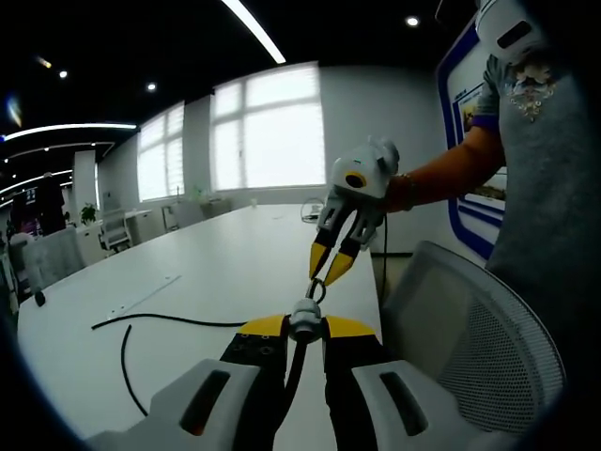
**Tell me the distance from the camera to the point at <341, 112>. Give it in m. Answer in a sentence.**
From where the picture was taken, the point at <341, 112> is about 2.23 m away.

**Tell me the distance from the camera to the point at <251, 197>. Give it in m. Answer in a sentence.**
From where the picture was taken, the point at <251, 197> is about 2.86 m away.

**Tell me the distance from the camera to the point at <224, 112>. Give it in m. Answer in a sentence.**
From where the picture was taken, the point at <224, 112> is about 2.71 m away.

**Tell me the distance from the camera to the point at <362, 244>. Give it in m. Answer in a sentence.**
From where the picture was taken, the point at <362, 244> is about 0.25 m away.

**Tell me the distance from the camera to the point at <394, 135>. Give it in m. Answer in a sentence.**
From where the picture was taken, the point at <394, 135> is about 2.11 m away.

